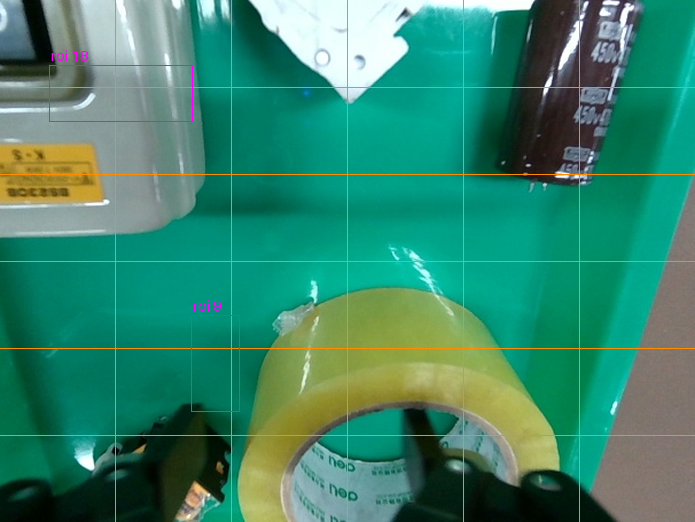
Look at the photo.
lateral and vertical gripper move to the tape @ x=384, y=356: 0.027 metres to the right, then 0.031 metres up
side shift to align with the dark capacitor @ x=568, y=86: 0.078 metres to the right
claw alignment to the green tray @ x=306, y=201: 0.001 metres to the right, then 0.080 metres up
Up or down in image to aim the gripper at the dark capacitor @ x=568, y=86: Up
